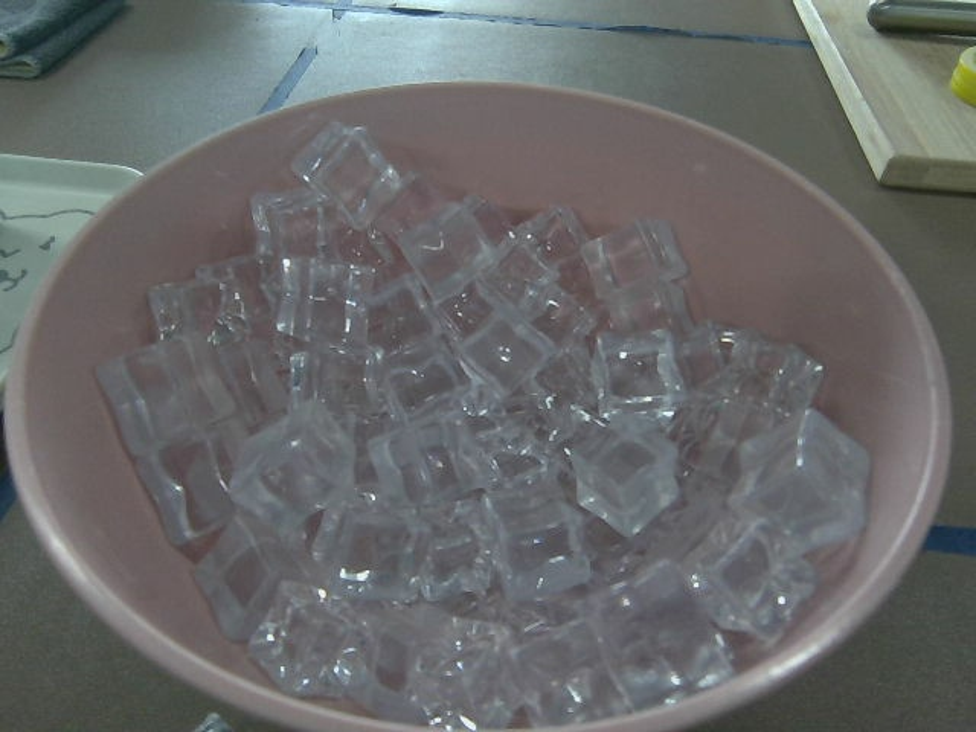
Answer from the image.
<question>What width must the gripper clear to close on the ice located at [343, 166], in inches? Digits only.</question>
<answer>1.2</answer>
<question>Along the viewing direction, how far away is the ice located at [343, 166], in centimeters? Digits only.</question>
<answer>22.6</answer>
